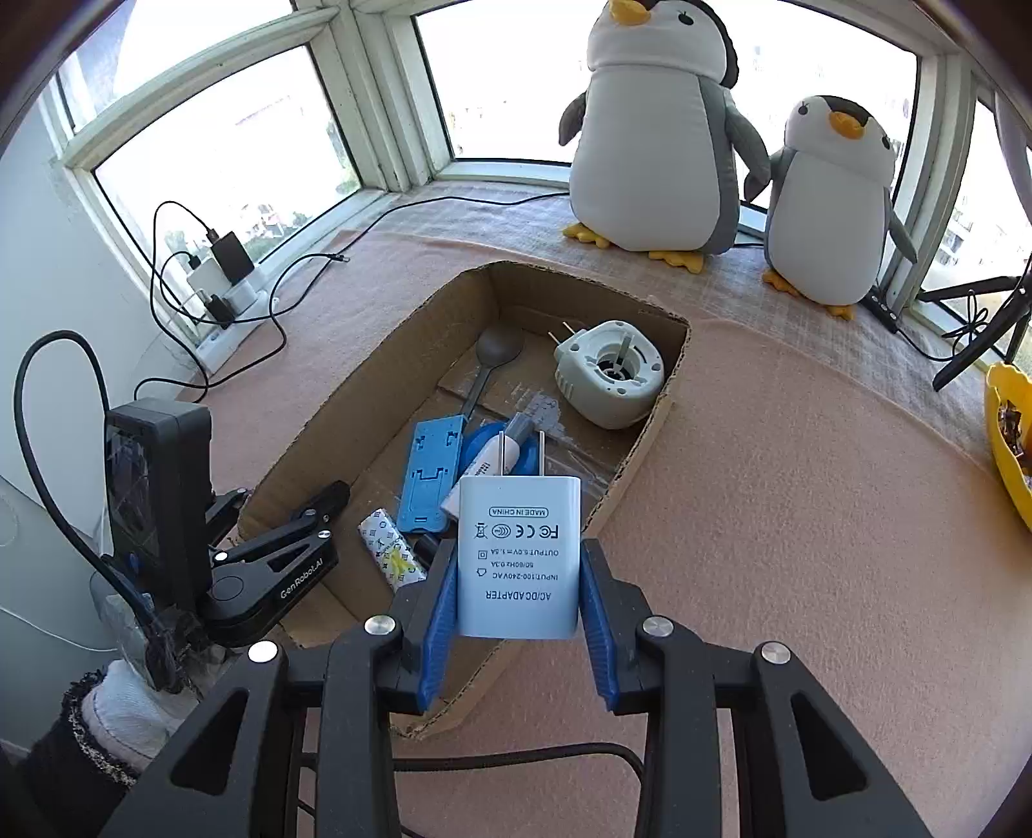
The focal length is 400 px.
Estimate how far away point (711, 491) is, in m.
0.223
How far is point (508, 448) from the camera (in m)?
0.221
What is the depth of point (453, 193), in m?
0.498
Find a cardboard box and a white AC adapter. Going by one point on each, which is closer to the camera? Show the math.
Cardboard box: at (361, 387), depth ≈ 24.2 cm
White AC adapter: at (516, 554), depth ≈ 10.7 cm
Compare the depths: 10.7 < 24.2
Closer to the camera: white AC adapter
